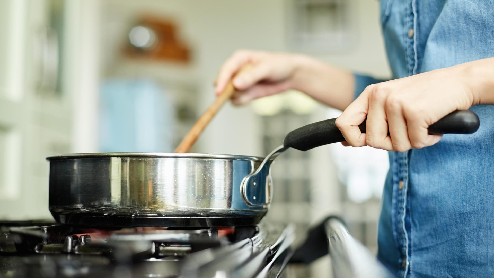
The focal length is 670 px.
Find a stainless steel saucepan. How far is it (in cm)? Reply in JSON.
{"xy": [183, 181], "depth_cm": 63.3}
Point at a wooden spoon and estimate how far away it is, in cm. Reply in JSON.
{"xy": [207, 115], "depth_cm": 82.9}
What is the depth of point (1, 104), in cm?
115.1
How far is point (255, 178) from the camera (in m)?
0.668
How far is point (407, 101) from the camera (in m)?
0.569
